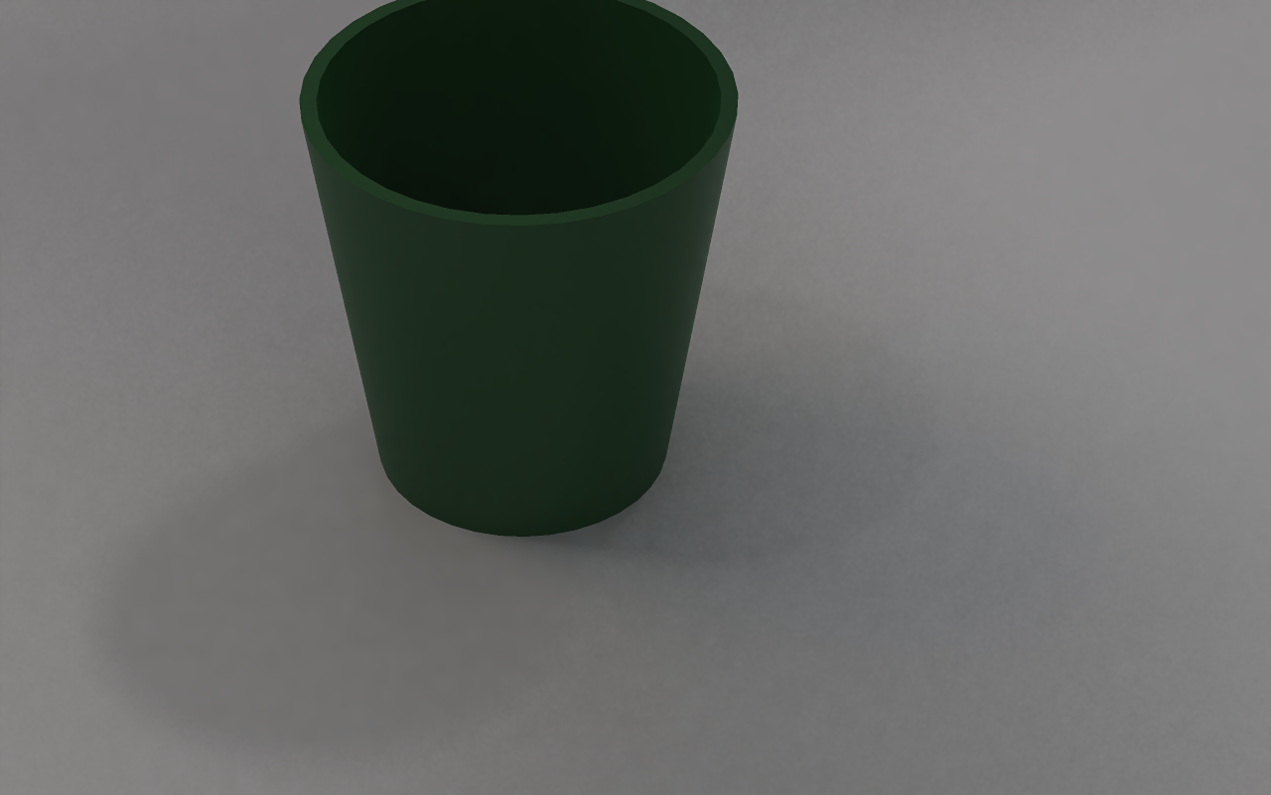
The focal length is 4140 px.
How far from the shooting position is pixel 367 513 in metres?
0.760

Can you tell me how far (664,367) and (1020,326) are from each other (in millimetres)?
95

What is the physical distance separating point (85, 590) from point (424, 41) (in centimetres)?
11.7

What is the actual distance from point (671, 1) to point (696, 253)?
0.178m

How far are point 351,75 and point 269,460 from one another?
0.252ft

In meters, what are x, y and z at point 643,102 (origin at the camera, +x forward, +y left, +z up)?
(0.757, -0.002, 0.054)

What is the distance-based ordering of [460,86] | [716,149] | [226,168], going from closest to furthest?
[716,149] → [460,86] → [226,168]

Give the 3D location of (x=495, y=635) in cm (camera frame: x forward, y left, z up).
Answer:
(73.3, 2.5, -4.2)

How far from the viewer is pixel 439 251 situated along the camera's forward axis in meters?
0.705

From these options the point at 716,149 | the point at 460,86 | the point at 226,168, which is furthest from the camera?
the point at 226,168

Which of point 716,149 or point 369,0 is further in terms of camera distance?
point 369,0

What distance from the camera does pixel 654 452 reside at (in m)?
0.759

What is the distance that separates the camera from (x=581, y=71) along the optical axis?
0.761 metres

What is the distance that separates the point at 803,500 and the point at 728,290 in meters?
0.066

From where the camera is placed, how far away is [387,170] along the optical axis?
76.0 centimetres

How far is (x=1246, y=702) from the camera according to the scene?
72.1cm

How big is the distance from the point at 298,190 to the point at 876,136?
120 mm

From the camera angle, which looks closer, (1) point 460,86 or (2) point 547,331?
(2) point 547,331

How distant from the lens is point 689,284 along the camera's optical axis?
732 millimetres

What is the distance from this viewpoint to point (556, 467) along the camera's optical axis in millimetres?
742

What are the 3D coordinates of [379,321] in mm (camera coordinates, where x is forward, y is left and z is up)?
(728, 45, 13)

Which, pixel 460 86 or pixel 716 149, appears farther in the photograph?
pixel 460 86

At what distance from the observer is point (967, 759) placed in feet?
2.327
